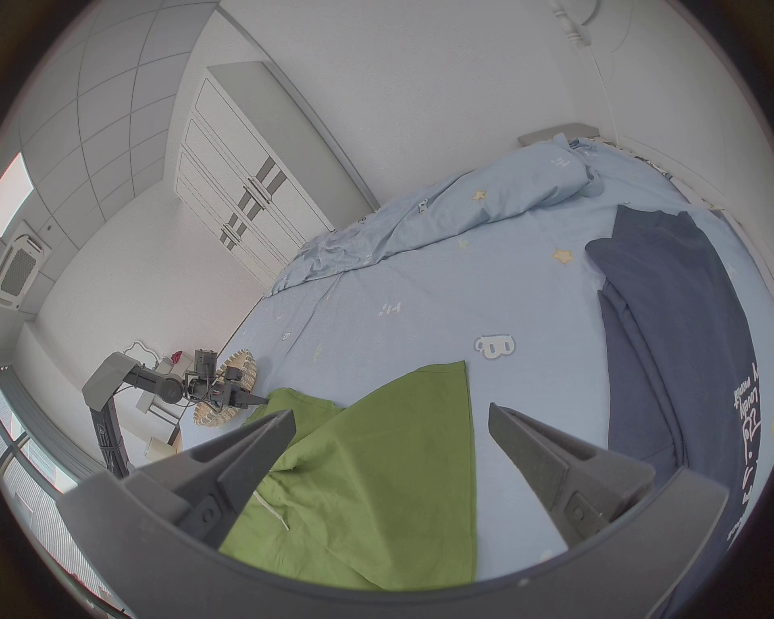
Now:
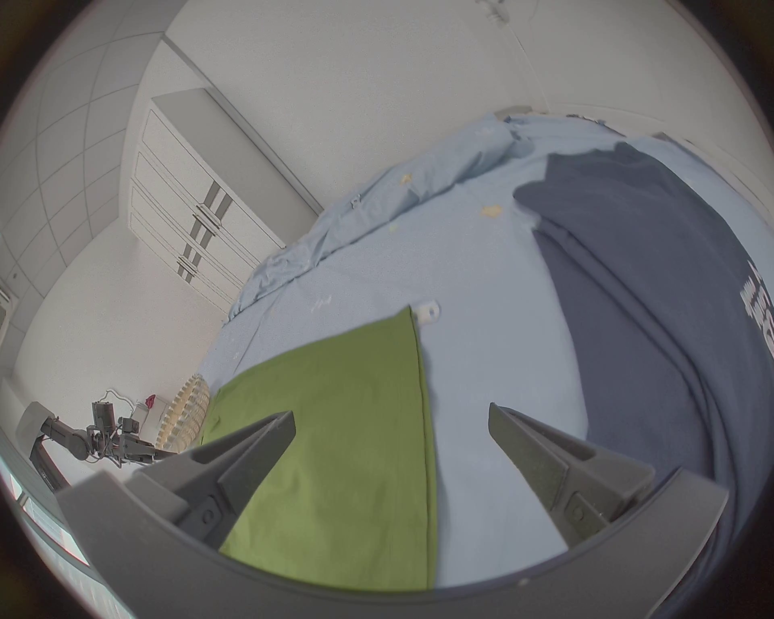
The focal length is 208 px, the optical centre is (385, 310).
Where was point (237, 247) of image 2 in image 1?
[285, 224]
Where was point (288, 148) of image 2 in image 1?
[346, 132]
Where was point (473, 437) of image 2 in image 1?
hidden
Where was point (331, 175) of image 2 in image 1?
[387, 163]
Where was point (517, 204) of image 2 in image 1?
[587, 257]
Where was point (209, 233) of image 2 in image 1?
[258, 207]
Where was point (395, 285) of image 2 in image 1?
[470, 311]
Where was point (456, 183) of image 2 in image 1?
[528, 210]
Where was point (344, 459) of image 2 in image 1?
[427, 458]
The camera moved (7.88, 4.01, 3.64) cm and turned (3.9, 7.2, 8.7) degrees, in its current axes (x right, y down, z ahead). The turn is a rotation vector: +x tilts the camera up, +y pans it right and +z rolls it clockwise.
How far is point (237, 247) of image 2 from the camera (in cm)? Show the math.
Match in image 1: (285, 224)
Lens distortion: too large to triangulate
Depth by eye ~ 131.2 cm
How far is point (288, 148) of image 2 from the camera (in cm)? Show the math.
Match in image 1: (346, 132)
Lens distortion: too large to triangulate
Depth by eye ~ 120.0 cm
